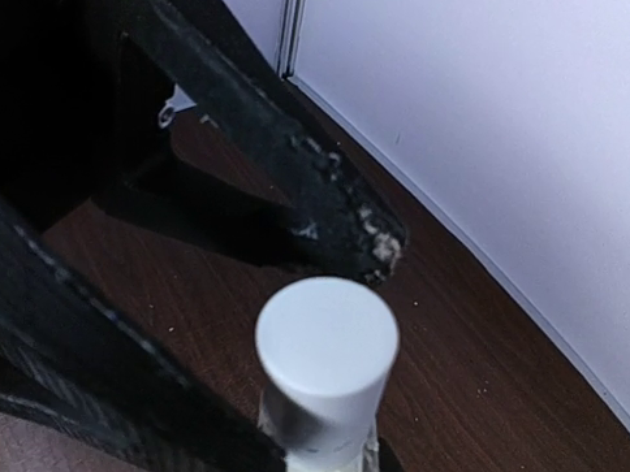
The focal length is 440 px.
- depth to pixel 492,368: 0.516 meters
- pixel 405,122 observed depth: 0.682 meters
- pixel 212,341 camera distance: 0.481 meters
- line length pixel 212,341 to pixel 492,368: 0.346 meters
